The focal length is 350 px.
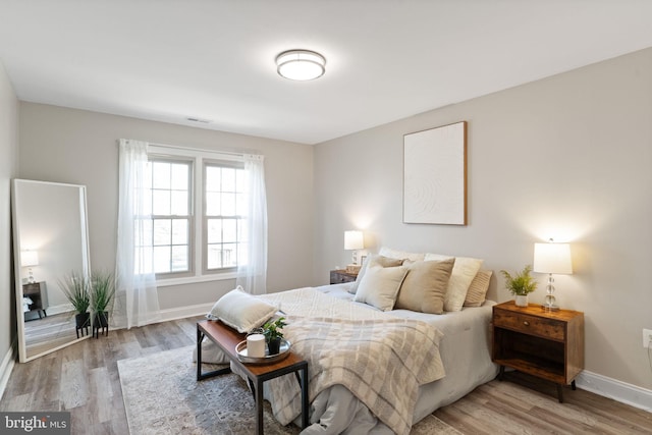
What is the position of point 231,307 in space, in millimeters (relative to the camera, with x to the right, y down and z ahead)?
(-705, 671, 2592)

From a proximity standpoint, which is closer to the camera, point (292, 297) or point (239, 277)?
point (292, 297)

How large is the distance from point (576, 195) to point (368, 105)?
2032 mm

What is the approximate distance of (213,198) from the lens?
4812 mm

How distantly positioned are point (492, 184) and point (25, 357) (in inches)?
179

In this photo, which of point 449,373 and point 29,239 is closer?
point 449,373

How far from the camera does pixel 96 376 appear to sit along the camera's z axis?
2861 millimetres

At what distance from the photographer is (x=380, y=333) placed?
2.23 m

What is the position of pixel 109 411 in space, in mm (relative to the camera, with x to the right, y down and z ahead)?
(-1473, 1317, 2357)

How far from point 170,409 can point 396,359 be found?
159 centimetres

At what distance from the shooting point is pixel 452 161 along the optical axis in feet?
11.6

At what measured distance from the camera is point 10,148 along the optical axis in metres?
3.15

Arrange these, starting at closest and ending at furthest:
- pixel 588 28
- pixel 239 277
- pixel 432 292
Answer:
pixel 588 28 → pixel 432 292 → pixel 239 277

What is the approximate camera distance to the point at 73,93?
3.33 metres

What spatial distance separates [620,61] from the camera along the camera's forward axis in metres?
2.49

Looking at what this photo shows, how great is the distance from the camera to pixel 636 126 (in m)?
2.43

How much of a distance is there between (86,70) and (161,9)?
1.33m

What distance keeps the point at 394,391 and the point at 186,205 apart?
3625mm

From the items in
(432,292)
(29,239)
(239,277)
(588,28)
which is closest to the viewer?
(588,28)

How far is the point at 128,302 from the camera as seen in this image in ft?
13.3

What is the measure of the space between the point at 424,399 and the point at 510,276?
56.1 inches

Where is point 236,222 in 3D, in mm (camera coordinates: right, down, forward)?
(-1292, 74, 5023)

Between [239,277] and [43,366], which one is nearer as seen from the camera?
[43,366]
